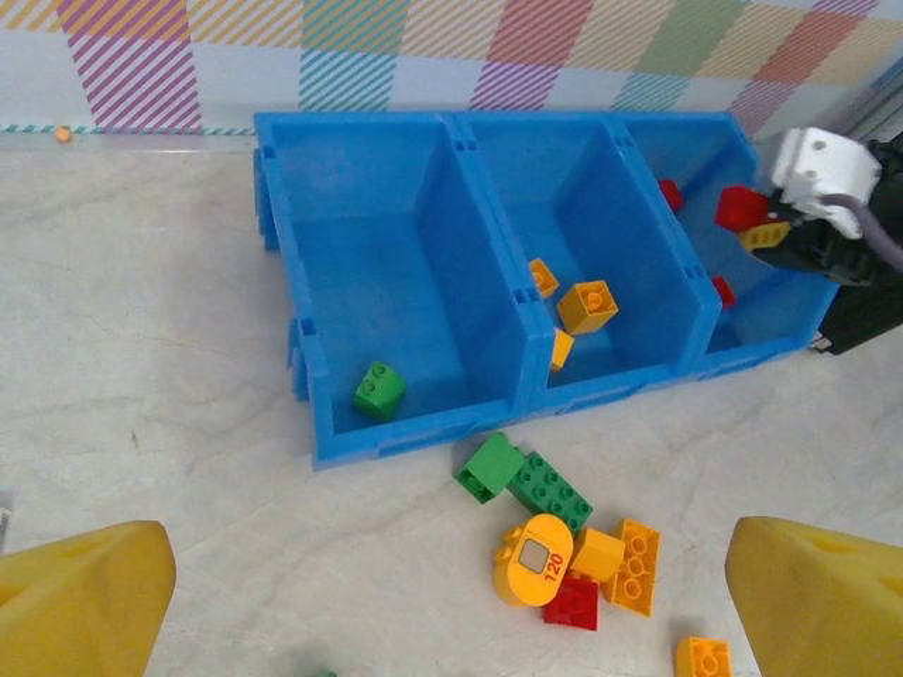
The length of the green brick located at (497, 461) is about 2 in.
